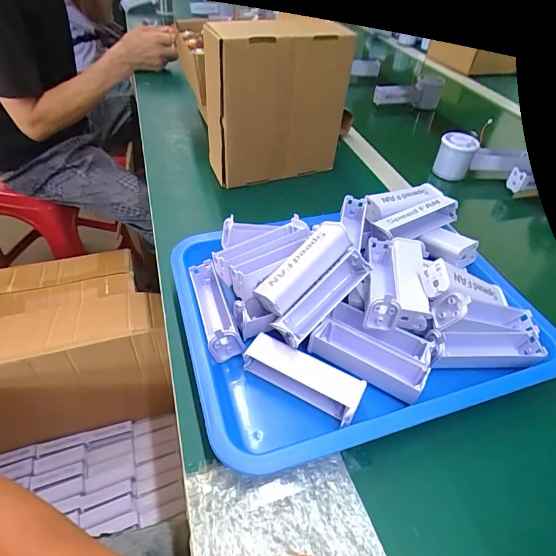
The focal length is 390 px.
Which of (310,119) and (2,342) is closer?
(310,119)

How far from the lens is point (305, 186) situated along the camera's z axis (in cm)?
64.8

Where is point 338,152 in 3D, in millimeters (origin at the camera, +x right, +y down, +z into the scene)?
(98, -203, 628)

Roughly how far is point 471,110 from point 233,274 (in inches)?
44.72

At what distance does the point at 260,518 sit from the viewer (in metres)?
0.263

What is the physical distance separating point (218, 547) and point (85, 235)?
1.561m

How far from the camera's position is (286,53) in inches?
19.13

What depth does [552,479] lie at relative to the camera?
11.88 inches

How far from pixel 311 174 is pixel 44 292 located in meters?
0.703

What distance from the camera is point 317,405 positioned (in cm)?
32.4

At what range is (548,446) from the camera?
12.43 inches

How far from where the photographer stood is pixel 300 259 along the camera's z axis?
1.163 feet

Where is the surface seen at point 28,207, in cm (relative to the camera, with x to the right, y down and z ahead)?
(-69.5, -19.7, 107.7)

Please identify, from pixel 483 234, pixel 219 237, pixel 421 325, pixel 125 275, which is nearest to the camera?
pixel 421 325

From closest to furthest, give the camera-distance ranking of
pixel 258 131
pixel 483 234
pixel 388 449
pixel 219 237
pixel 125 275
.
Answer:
pixel 388 449
pixel 219 237
pixel 258 131
pixel 483 234
pixel 125 275

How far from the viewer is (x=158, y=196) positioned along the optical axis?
1.870 ft

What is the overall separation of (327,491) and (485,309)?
0.723 feet

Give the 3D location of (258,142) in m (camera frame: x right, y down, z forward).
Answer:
(-0.027, -0.191, 0.543)

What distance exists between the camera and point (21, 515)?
0.874 ft

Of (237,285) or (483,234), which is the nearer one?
(237,285)

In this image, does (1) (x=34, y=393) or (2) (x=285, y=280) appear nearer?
(2) (x=285, y=280)

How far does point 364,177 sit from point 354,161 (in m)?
0.044

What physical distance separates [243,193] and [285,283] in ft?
0.989
